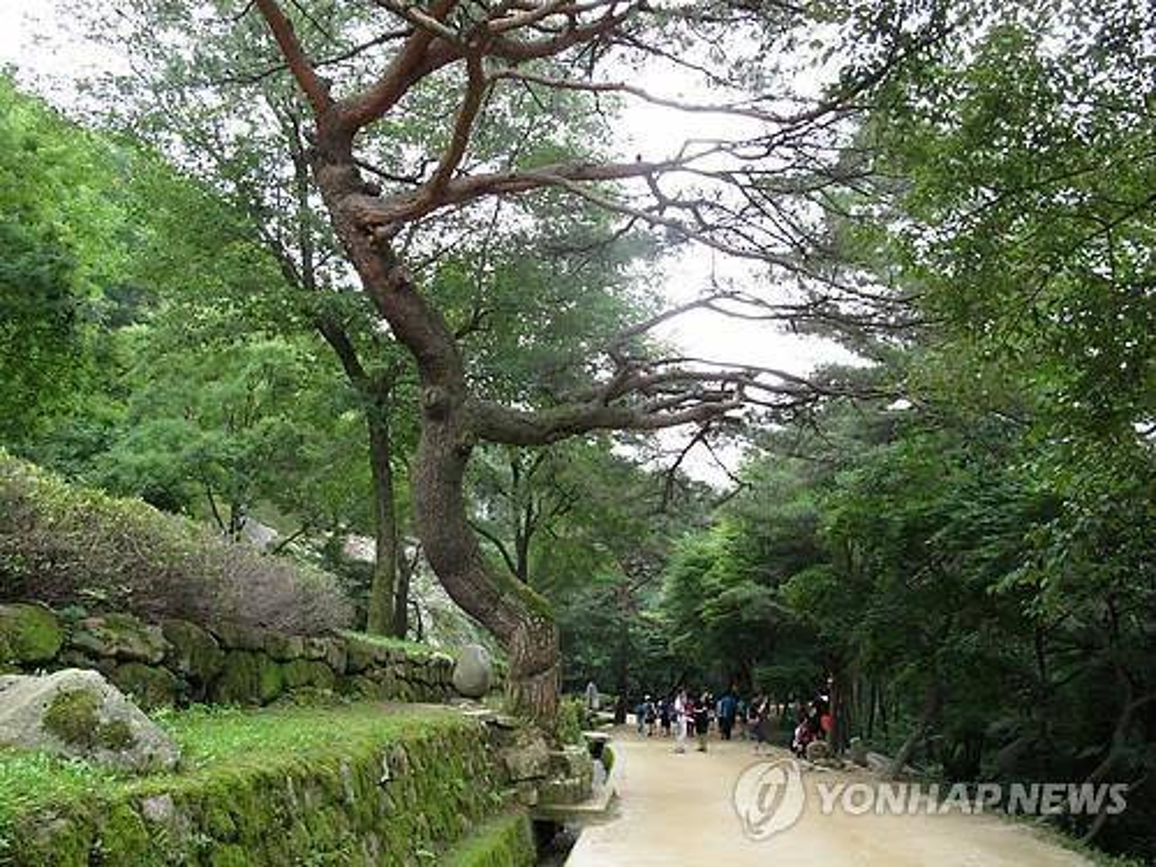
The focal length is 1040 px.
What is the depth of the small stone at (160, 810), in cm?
369.1
